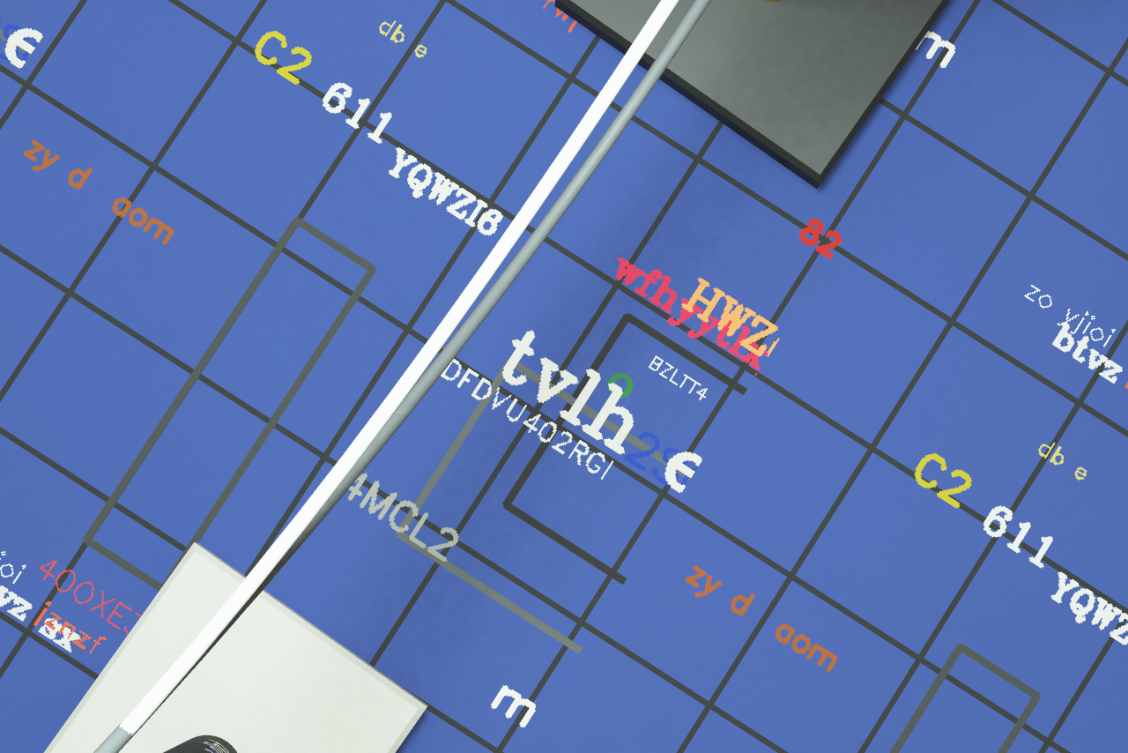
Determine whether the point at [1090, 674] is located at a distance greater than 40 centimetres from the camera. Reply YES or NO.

YES

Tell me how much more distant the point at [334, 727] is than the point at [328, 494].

27.5 centimetres

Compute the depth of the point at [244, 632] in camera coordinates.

83.4 centimetres

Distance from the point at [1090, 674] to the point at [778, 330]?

15.3 centimetres

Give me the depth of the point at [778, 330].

86.1 centimetres

